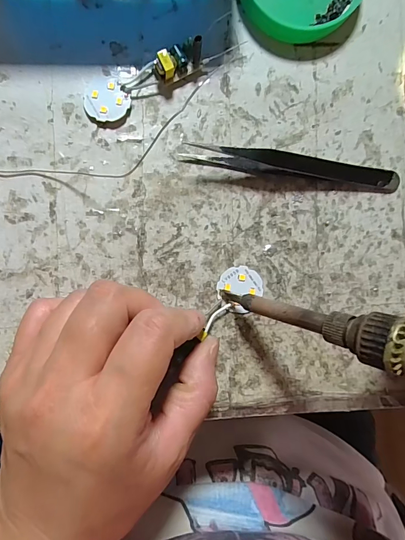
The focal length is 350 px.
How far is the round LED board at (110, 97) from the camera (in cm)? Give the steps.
Edges: (83, 100), (131, 100)
Actual size across the view ≈ 2.5 cm
Size in pixels = 131 - 83 = 48 px
Depth = focal length × actual size / size in pixels = 350 × 2.5 / 48 = 18.2 cm
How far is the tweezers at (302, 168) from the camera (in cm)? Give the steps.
Edges: (180, 154), (400, 183)
Actual size across the view ≈ 11.2 cm
Size in pixels = √((400 - 180)² + (183 - 154)²) = 222 px
Depth = focal length × actual size / size in pixels = 350 × 11.2 / 222 = 17.7 cm
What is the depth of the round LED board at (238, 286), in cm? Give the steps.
Edges: (232, 267), (262, 296)
Actual size across the view ≈ 2.2 cm
Size in pixels = √((262 - 232)² + (296 - 267)²) = 42 px
Depth = focal length × actual size / size in pixels = 350 × 2.2 / 42 = 18.3 cm
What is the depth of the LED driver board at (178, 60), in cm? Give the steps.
Edges: (154, 72), (201, 53)
Actual size across the view ≈ 2.6 cm
Size in pixels = √((201 - 154)² + (72 - 53)²) = 51 px
Depth = focal length × actual size / size in pixels = 350 × 2.6 / 51 = 17.8 cm
